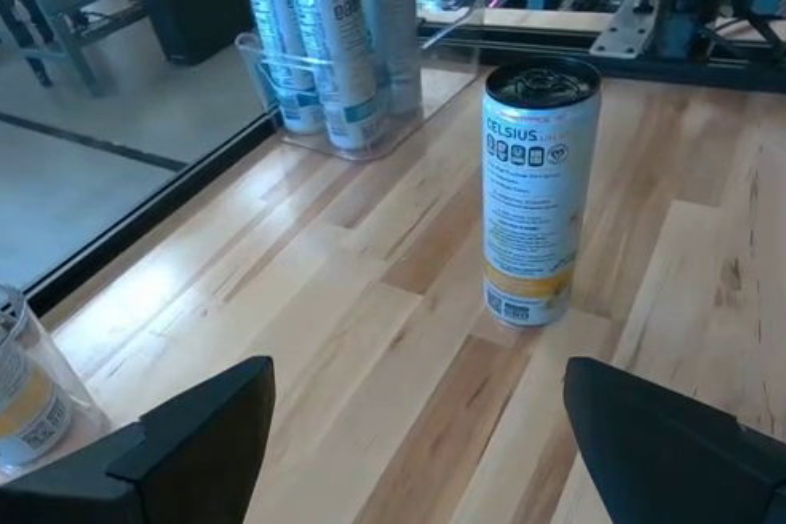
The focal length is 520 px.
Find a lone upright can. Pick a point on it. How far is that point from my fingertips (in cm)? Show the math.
Where the fingertips would meet: at (428, 382), depth ≈ 11.0 cm
Lone upright can: at (537, 190), depth ≈ 26.2 cm
Forward = object depth - fingertip depth = 26.2 - 11.0 = 15.2 cm
Right of the fingertips ≈ 6.9 cm
Down from the fingertips ≈ -7.0 cm
Distance = √(forward² + right² + down²) = √(15.2² + 6.9² + (-7.0)²) = 18.1 cm
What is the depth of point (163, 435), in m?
0.07
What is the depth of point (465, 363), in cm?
32.7
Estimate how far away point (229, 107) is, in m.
2.72
